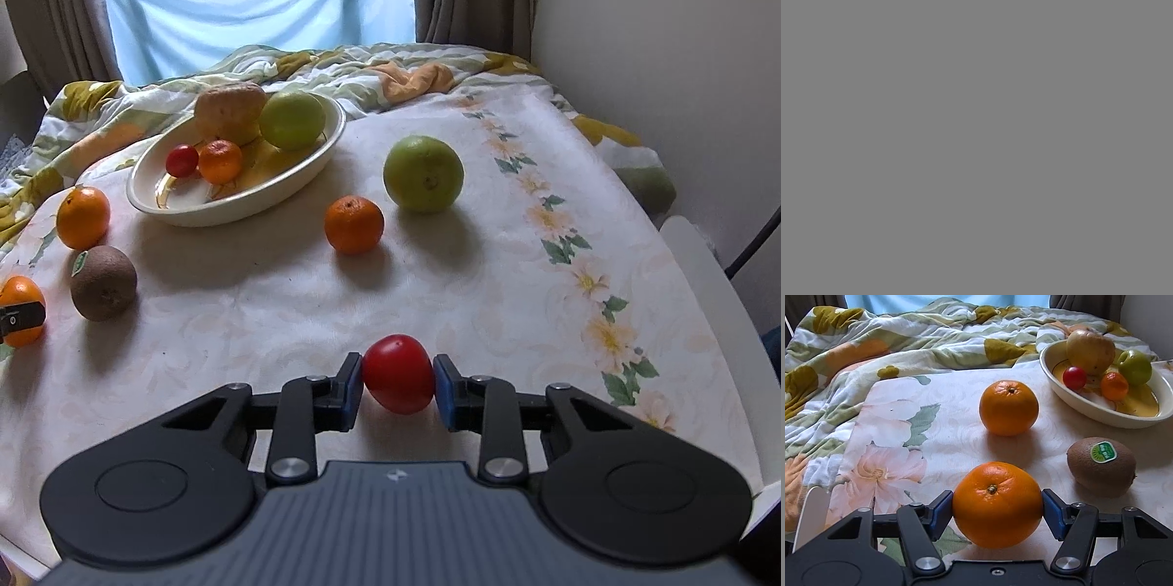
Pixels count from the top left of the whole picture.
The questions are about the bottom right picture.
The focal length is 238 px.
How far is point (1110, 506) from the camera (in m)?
0.184
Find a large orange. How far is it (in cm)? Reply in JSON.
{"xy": [998, 502], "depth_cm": 12.3}
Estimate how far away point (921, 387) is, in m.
0.300
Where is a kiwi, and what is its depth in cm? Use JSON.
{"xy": [1101, 466], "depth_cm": 17.1}
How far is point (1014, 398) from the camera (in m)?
0.212
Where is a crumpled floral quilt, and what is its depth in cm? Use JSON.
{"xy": [870, 352], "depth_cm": 68.9}
